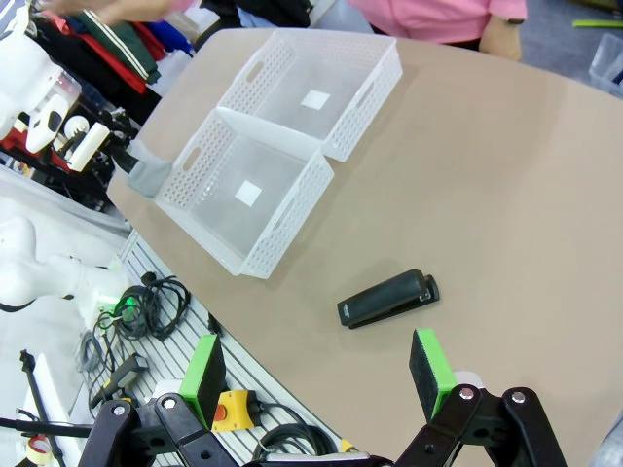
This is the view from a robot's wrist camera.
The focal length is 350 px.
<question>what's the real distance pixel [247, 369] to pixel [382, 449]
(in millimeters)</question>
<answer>approximately 357 millimeters</answer>
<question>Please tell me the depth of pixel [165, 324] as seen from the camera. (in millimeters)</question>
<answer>approximately 806 millimeters</answer>
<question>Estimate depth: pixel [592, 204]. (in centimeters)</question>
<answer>approximately 33.5 centimeters</answer>
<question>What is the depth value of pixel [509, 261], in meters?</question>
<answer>approximately 0.372 meters</answer>
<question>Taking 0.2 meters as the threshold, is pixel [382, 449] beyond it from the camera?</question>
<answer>yes</answer>
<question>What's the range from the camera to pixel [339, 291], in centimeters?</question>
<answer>approximately 46.7 centimeters</answer>
